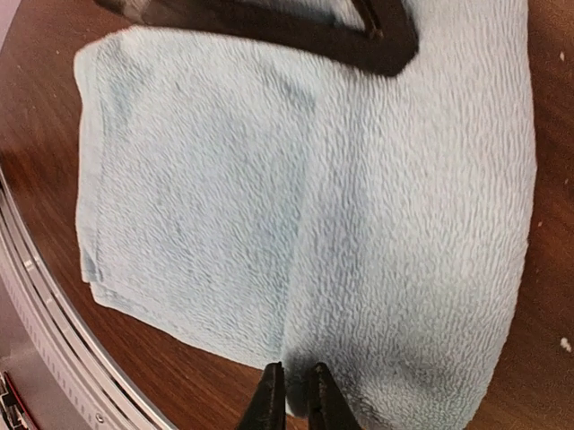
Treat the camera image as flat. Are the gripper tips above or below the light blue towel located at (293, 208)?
Below.
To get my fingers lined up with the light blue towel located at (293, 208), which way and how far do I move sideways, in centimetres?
Left by 0.1 cm.
